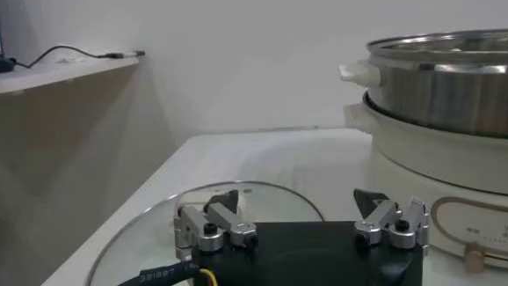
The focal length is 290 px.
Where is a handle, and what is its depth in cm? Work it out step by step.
Position in the image: (360, 72)
Endpoints: (339, 73), (380, 73)
Span in the image = 380 − 339 = 41 px
True span ≈ 4.8 cm
Distance from the camera = focal length × true span / span in the image = 290 × 4.8 / 41 = 34.0 cm
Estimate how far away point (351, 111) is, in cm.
40.2
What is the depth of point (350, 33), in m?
0.647
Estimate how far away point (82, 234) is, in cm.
90.4
